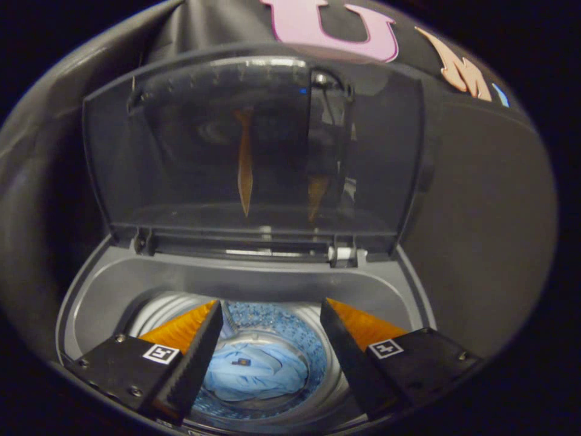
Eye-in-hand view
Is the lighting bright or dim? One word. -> dim
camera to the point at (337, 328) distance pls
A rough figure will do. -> 11 cm
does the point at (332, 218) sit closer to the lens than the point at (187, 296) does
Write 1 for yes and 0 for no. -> 0
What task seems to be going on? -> loading or unloading laundry
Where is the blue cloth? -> inside the washing machine drum
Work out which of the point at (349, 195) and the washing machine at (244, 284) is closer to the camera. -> the washing machine at (244, 284)
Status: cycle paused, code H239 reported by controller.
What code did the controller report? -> H239
